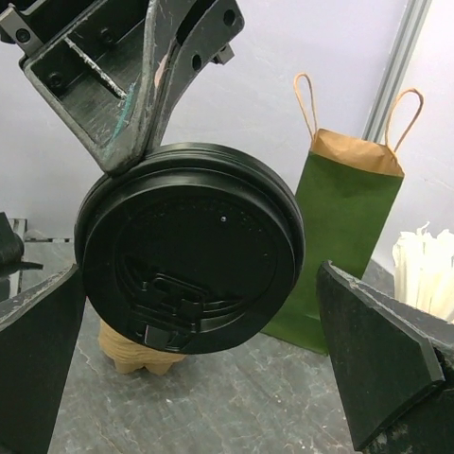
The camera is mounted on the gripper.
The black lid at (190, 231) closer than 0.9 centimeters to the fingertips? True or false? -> false
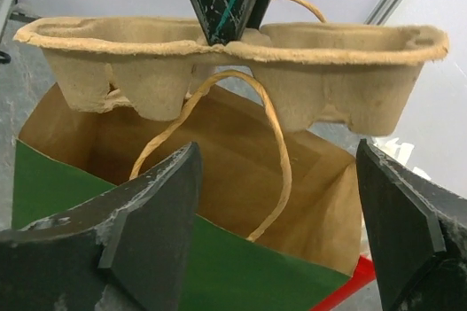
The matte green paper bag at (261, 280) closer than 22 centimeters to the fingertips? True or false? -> true
